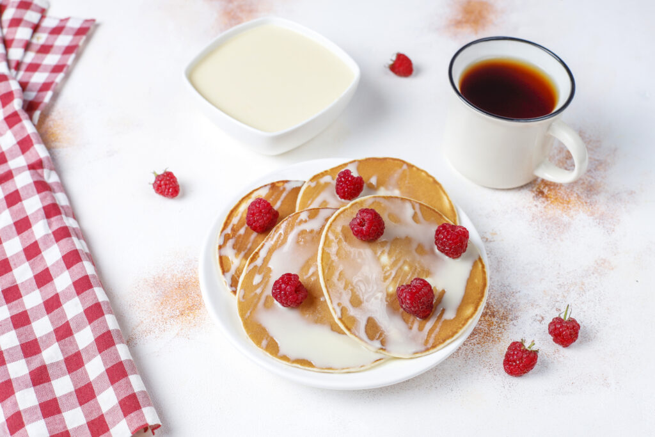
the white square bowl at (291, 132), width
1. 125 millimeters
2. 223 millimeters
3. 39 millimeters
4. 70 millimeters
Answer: 1
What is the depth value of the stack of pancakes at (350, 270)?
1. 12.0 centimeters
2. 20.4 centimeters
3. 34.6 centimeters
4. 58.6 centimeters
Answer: 4
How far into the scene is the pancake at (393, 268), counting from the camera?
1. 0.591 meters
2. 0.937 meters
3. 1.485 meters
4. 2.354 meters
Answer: 1
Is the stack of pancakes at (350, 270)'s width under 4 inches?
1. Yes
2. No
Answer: 2
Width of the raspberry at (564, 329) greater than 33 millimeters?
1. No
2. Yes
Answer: 1
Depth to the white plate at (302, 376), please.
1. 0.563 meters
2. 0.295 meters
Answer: 1
